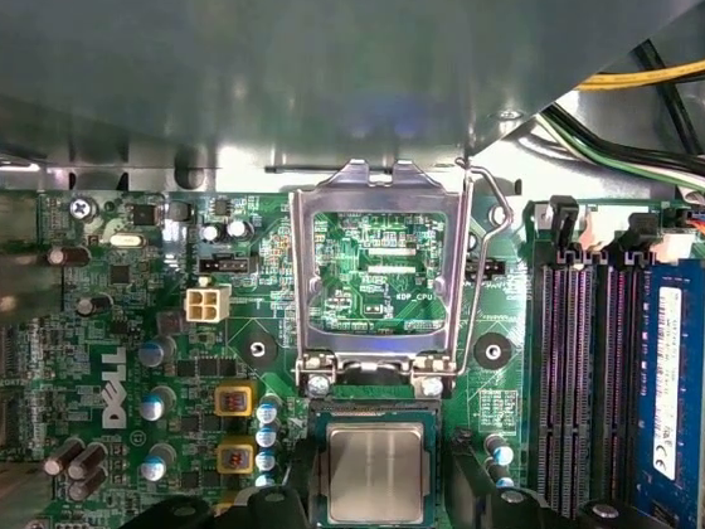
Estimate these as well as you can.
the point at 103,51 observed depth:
6.2 centimetres
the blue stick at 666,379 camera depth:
14.0 centimetres
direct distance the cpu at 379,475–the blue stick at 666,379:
8.8 centimetres
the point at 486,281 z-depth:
15.7 centimetres
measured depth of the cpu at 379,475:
15.4 centimetres
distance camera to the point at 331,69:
6.8 centimetres
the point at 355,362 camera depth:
15.4 centimetres
